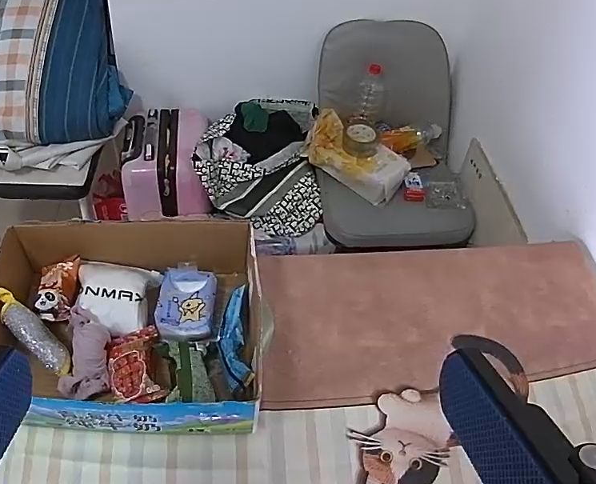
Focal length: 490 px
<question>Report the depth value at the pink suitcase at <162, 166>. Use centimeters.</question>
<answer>About 116.3cm</answer>
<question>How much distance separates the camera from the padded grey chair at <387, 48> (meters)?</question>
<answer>About 1.217m</answer>
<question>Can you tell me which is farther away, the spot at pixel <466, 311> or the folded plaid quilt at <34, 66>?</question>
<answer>The folded plaid quilt at <34, 66></answer>
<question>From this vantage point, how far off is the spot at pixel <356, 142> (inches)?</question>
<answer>About 47.5in</answer>
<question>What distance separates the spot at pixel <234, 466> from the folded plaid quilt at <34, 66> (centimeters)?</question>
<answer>About 109.6cm</answer>
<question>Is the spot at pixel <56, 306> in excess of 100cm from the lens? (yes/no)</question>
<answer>No</answer>
